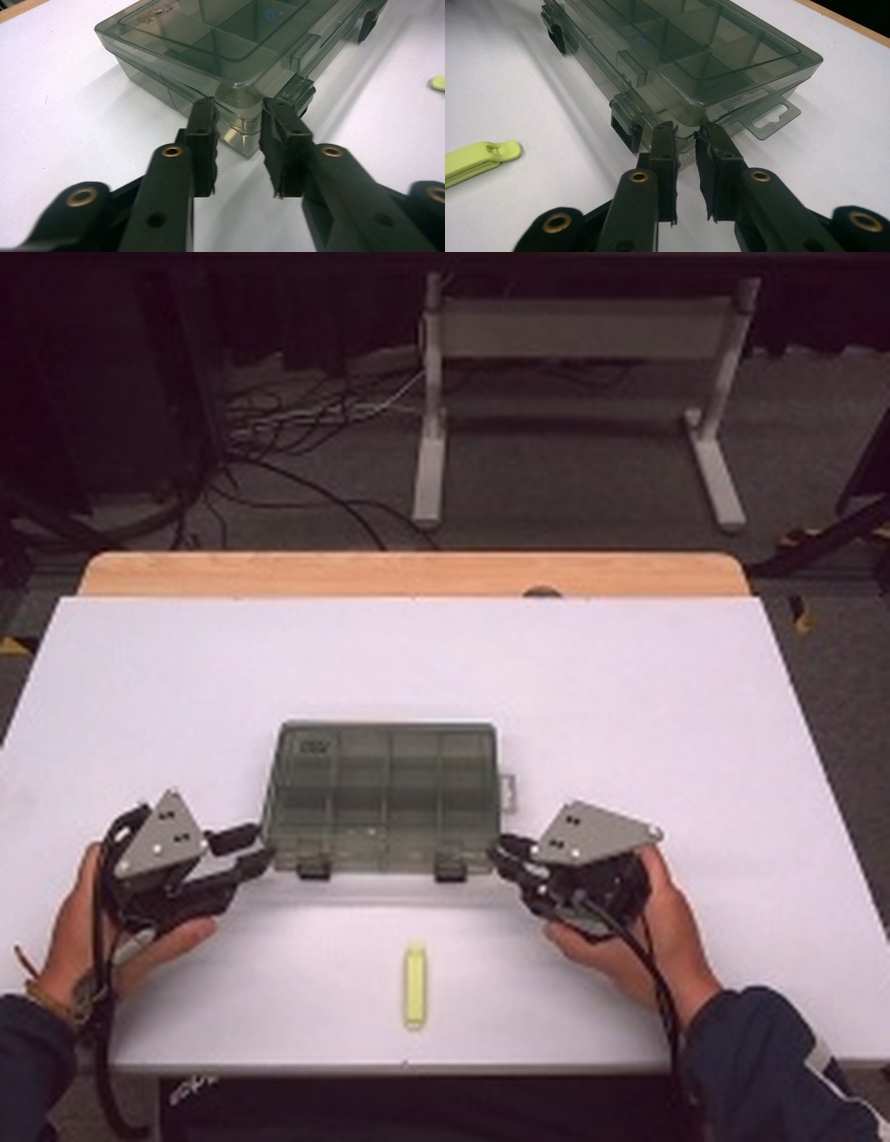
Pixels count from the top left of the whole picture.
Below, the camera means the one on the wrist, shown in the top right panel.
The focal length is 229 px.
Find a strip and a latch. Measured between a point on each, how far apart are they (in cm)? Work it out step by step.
Strip: at (476, 160), depth ≈ 11.8 cm
Latch: at (627, 129), depth ≈ 11.3 cm
Gap in the image plane ≈ 8.1 cm
Depth gap = 11.8 - 11.3 = 0.5 cm
Distance = √(gap in the image plane² + depth gap²) = √(8.1² + 0.5²) = 8.1 cm
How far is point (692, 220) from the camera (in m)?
0.125
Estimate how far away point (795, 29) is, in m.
0.289
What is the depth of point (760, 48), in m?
0.179
